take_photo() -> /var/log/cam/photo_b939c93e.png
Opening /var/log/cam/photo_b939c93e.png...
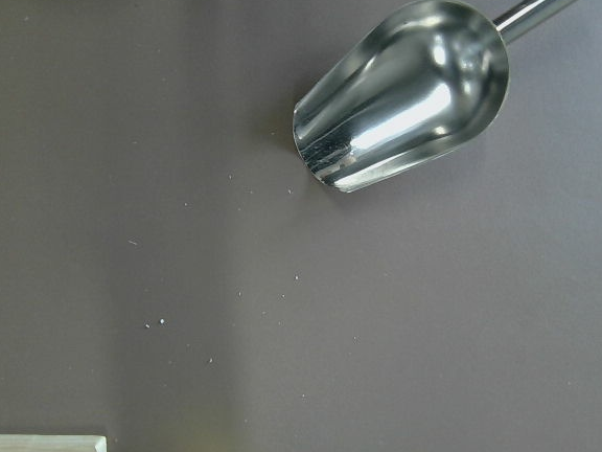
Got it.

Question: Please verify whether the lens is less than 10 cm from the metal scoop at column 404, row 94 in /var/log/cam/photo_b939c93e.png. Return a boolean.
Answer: false

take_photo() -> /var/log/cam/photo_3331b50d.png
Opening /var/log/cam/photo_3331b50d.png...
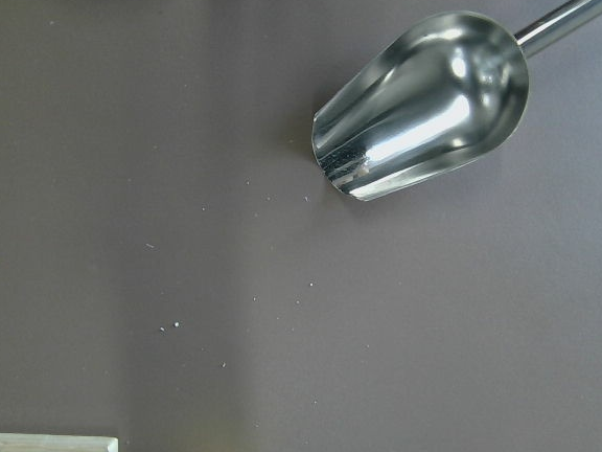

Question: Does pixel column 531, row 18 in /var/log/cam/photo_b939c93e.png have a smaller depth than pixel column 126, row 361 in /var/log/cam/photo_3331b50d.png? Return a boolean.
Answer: true

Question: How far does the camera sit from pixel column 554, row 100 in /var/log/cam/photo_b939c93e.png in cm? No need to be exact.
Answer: 35 cm

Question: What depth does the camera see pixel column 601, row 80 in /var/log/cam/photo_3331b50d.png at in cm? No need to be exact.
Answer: 35 cm

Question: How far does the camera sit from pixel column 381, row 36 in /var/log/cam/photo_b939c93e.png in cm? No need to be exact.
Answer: 31 cm

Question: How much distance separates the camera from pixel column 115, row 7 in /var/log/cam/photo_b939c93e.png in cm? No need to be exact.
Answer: 34 cm

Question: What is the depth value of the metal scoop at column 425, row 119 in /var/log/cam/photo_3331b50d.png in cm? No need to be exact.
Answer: 32 cm

